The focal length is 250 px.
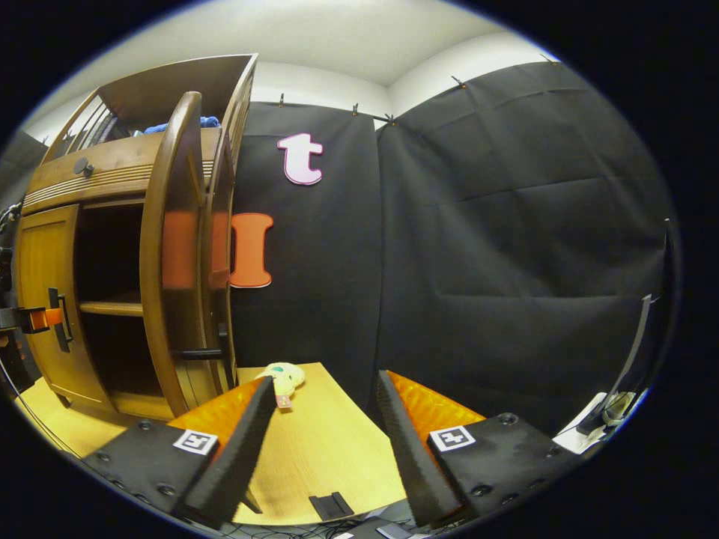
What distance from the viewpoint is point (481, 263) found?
27.98 inches

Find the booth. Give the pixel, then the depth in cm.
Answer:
(516, 262), 61.0 cm

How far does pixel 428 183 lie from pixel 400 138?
1.130 feet

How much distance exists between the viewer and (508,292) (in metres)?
0.626

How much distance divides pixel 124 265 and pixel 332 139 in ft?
3.415

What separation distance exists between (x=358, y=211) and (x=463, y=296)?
597mm

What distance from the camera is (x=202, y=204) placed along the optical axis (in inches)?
12.37

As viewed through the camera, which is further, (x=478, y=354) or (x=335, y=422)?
(x=478, y=354)

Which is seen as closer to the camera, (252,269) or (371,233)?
(252,269)

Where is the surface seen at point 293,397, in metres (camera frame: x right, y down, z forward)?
(-0.196, 0.462, 0.639)

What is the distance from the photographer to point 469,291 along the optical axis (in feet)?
2.419

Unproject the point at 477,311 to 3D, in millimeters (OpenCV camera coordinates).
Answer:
(392, 151, 708)

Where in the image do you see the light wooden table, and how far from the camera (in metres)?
[321, 442], 0.409 metres

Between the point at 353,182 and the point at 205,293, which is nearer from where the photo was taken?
the point at 205,293

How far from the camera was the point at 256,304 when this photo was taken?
2.868ft

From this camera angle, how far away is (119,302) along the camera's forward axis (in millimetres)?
294

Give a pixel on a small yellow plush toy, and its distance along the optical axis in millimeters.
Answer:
[284,374], 699 millimeters

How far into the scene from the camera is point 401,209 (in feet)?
3.309

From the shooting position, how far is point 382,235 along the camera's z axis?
3.530 ft

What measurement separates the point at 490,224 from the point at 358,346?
2.618 feet
